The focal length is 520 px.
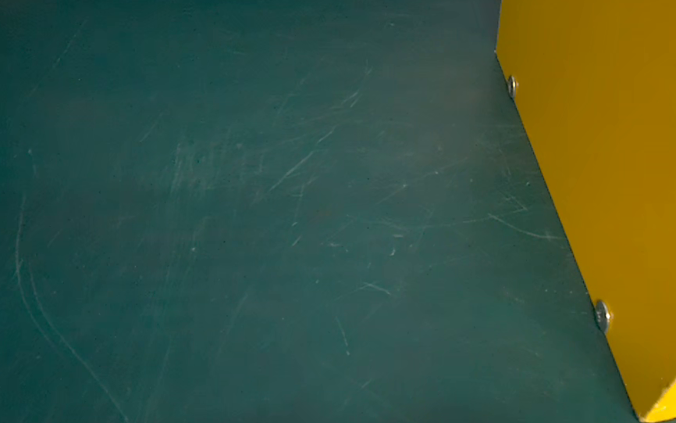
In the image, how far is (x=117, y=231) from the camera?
236mm

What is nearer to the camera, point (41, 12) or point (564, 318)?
point (564, 318)

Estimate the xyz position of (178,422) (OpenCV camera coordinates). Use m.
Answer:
(-0.048, 0.063, 0.180)

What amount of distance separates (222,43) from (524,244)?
200 millimetres

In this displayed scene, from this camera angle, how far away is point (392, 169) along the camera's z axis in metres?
0.24

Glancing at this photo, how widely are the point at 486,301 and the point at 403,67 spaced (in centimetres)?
14.0

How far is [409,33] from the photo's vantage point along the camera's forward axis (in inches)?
11.82

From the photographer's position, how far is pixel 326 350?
7.34 inches

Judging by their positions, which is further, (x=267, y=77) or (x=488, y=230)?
(x=267, y=77)

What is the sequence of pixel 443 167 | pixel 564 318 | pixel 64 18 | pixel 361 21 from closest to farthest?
pixel 564 318
pixel 443 167
pixel 361 21
pixel 64 18

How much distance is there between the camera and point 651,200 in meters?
0.13

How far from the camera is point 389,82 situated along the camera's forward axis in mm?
275

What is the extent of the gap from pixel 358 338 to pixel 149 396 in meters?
0.07

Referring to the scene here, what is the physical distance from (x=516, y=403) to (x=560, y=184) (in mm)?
85

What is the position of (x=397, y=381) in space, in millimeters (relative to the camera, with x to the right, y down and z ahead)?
(21, 54, 174)

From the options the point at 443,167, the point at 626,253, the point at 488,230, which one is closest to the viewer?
the point at 626,253

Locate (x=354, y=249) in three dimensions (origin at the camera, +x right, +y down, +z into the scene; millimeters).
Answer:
(8, 15, 212)

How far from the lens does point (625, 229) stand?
5.77 inches

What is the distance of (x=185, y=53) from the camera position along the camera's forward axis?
0.31m

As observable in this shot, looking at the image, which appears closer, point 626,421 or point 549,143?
point 626,421

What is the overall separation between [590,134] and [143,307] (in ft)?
0.56

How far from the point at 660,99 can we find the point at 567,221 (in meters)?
0.08

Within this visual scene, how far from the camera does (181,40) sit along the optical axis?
0.32 m
